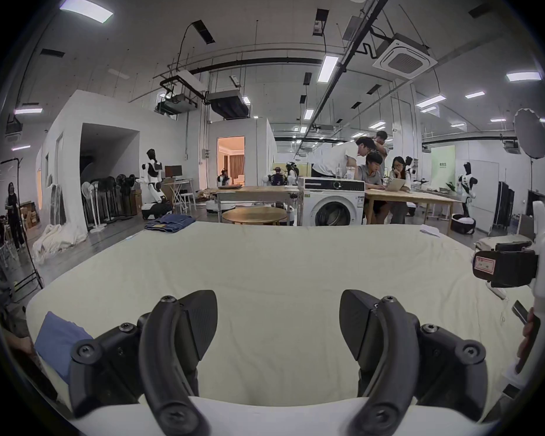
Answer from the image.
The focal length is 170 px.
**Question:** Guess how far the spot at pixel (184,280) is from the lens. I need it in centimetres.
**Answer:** ~43 centimetres.

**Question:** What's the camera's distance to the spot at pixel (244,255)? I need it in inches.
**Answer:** ~24 inches.

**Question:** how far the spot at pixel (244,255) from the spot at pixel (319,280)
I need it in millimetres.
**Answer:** ~290 millimetres.

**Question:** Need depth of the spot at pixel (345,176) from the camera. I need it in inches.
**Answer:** ~62 inches.

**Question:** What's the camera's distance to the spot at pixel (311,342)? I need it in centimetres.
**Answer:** ~26 centimetres.

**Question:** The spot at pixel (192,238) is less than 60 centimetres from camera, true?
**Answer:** No.

